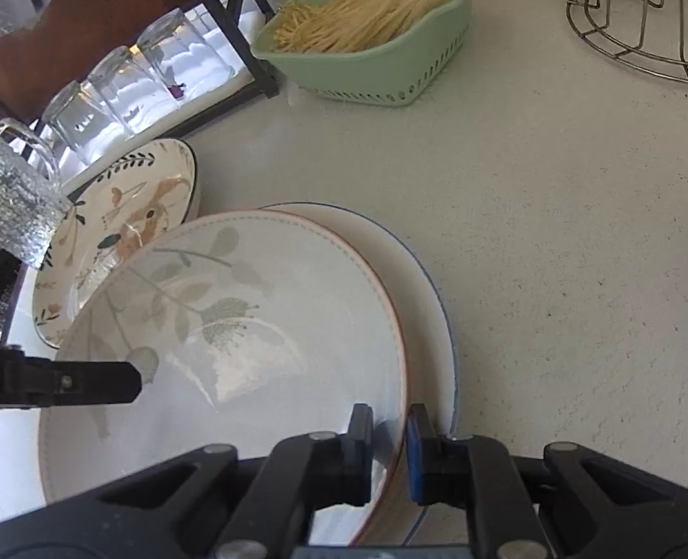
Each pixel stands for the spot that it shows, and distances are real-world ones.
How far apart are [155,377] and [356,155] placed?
0.179m

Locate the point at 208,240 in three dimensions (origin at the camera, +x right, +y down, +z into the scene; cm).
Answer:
(-6.2, -1.8, 21.0)

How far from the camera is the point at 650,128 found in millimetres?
216

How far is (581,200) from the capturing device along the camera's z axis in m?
0.214

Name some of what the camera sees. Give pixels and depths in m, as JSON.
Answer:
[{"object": "leaf plate", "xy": [227, 353], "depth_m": 0.209}, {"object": "blue-rimmed plate", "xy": [428, 300], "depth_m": 0.165}]

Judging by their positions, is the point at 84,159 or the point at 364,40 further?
the point at 84,159

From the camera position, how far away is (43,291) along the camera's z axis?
342mm

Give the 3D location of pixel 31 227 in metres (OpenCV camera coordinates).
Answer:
(-0.283, -0.048, 0.361)

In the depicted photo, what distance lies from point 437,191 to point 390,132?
0.064 meters

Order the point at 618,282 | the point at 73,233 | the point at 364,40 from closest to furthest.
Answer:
the point at 618,282, the point at 364,40, the point at 73,233

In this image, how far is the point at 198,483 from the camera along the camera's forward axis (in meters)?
0.072

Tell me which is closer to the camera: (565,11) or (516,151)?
(516,151)

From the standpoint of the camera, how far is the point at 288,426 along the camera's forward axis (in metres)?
0.185

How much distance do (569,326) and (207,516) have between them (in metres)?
0.169

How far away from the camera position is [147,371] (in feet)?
0.691

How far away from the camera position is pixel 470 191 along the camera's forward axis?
245mm

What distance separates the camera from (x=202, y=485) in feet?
0.234

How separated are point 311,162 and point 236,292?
133mm
